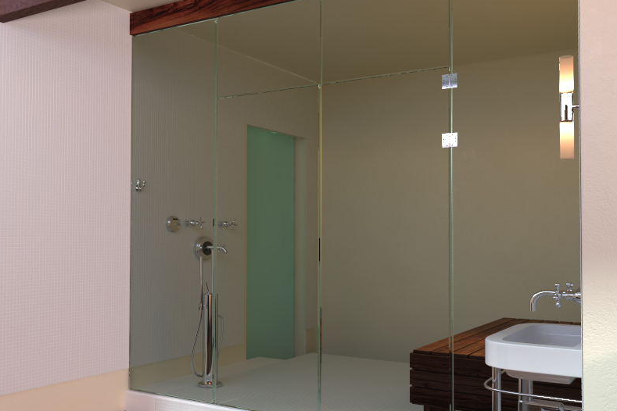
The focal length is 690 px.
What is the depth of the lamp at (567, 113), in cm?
221.9
